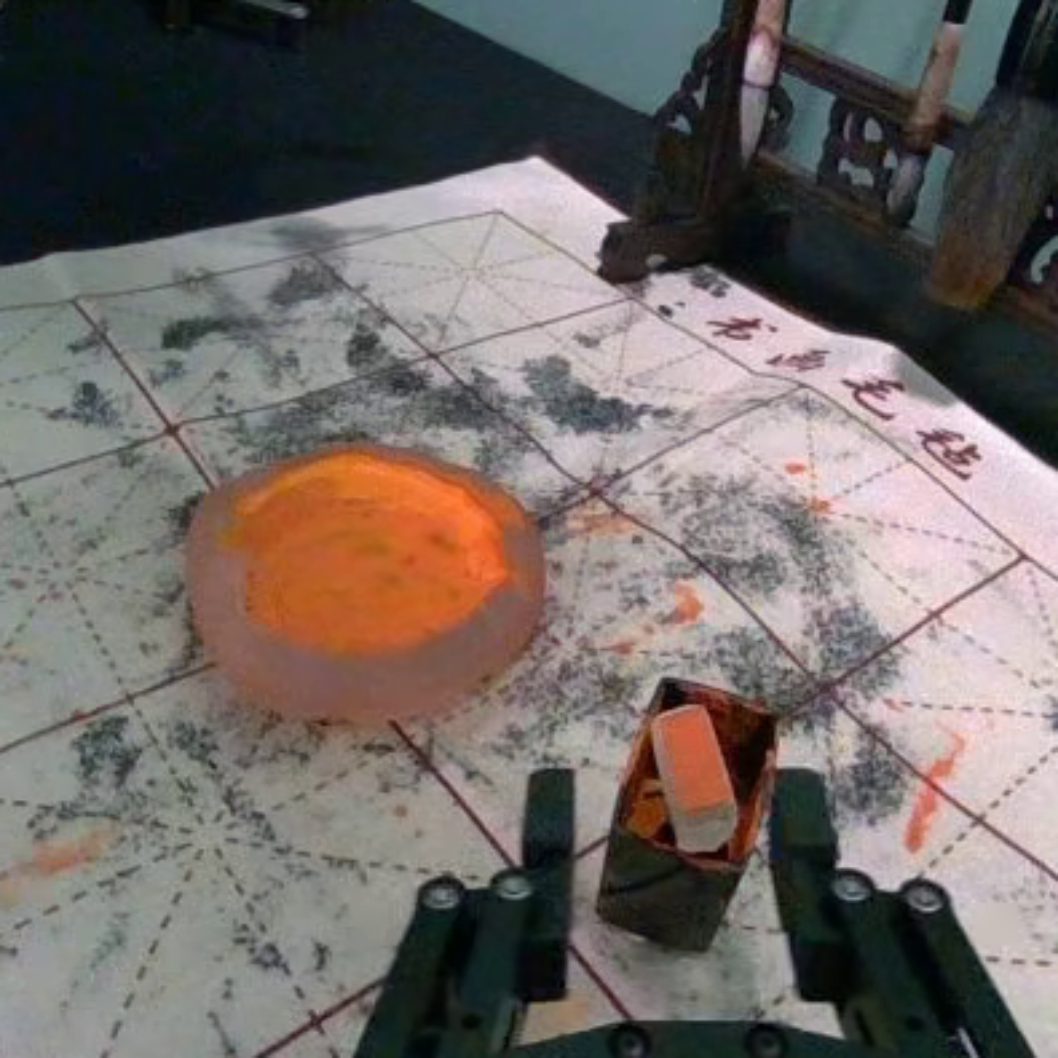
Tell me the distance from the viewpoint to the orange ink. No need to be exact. The orange ink sits about 292 mm away.
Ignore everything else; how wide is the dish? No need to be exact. Best guess: 92 mm.
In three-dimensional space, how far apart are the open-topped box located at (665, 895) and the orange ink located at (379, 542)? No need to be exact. I get 132 mm.
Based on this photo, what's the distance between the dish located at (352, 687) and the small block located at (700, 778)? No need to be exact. Estimated: 100 mm.
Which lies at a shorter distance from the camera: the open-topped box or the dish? The open-topped box is the nearer one.
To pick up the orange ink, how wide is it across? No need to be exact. 69 mm wide.
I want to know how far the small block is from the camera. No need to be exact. The camera is 193 mm from the small block.
